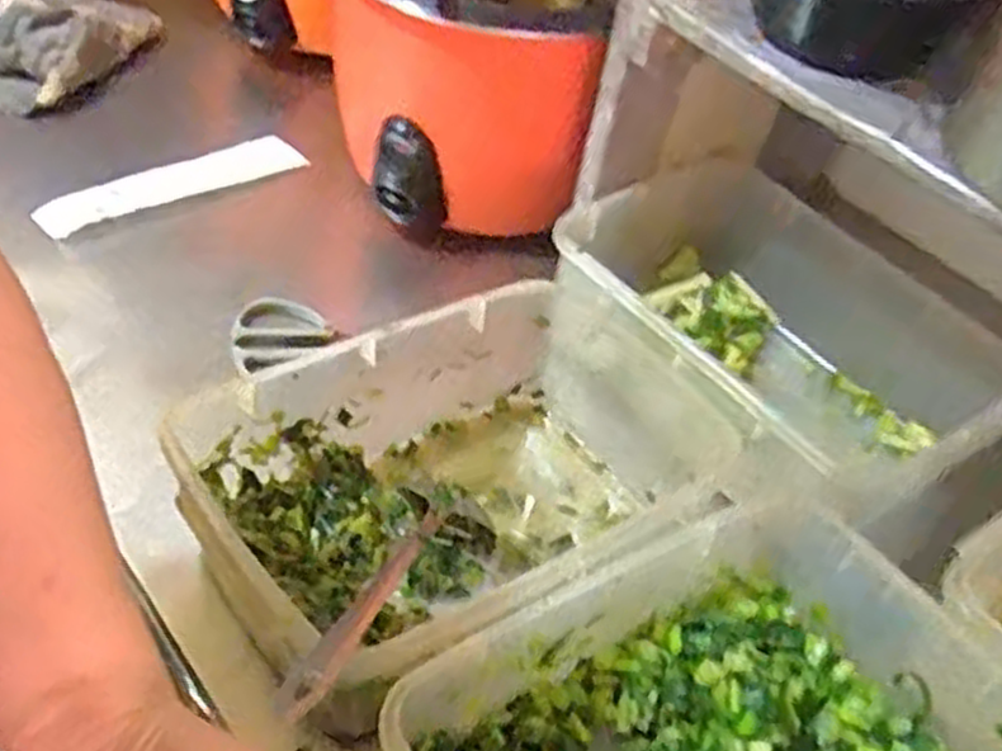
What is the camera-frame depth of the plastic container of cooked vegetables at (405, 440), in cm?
60.7
